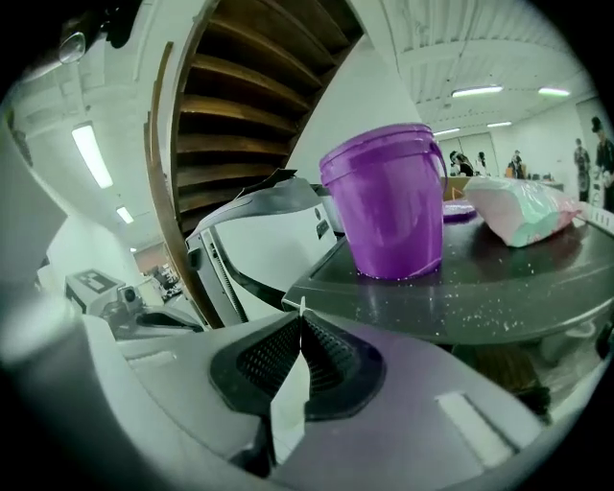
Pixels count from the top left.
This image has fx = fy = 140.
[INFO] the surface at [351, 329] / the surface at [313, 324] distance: 2.6 centimetres
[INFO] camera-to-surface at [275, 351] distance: 7.6 centimetres
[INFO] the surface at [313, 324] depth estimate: 9.0 centimetres
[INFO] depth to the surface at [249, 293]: 47.6 centimetres
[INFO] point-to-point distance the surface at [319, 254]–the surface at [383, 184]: 39.5 centimetres
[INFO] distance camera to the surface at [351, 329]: 7.6 centimetres
